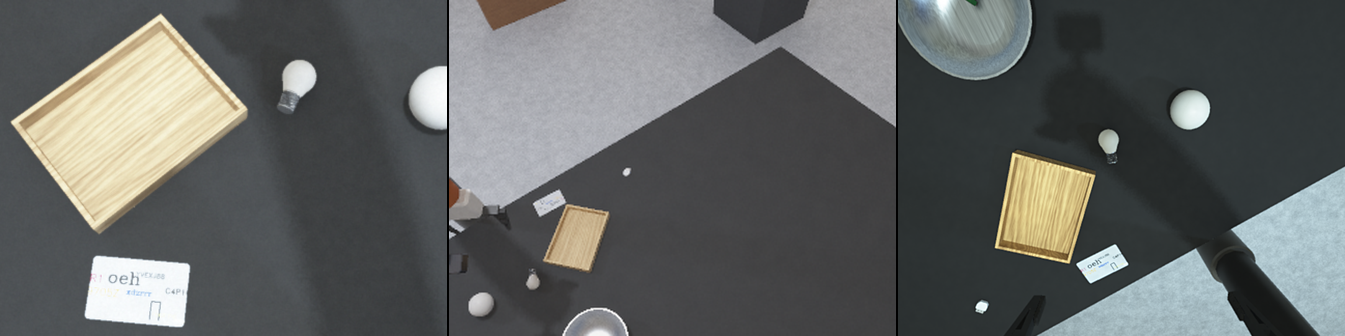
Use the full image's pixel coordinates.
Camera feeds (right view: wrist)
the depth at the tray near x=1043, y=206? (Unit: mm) The camera is 414 mm from the tray near x=1043, y=206.
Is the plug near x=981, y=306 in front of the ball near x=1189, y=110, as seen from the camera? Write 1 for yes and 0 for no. 0
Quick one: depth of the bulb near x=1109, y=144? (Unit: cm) Maybe 36.1 cm.
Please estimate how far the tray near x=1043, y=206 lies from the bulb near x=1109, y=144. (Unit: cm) 16.4 cm
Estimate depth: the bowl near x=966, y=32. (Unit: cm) About 33.0 cm.
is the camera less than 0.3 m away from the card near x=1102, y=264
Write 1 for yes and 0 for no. 0
